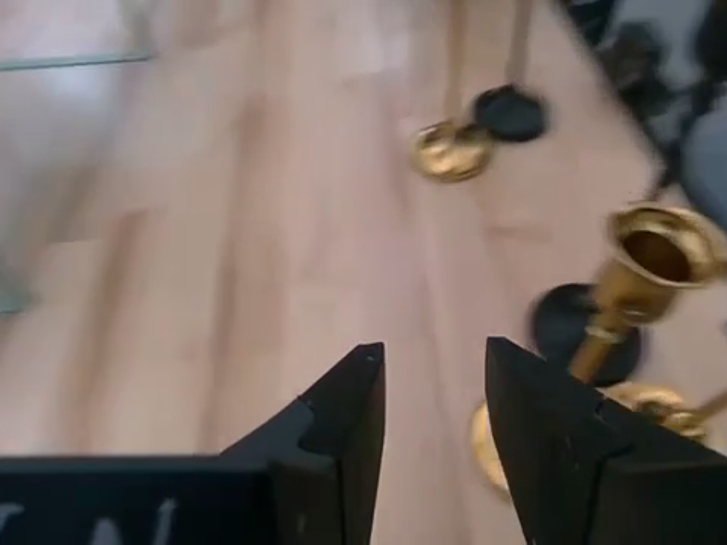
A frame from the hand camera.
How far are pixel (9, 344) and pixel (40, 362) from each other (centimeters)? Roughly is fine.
3 centimetres

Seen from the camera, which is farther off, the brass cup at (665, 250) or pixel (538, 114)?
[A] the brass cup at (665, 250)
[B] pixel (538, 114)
B

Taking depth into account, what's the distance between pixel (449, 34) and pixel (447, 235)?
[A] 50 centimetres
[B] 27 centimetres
B

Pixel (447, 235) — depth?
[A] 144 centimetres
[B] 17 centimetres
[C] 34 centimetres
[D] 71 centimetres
C

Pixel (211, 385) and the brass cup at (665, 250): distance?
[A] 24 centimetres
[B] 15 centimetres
A

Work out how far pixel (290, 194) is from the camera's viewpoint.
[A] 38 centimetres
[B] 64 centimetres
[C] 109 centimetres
A

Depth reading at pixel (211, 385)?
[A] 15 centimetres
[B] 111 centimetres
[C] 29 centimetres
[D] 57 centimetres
C

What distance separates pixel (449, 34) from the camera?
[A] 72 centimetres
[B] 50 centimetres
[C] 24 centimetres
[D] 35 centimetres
B

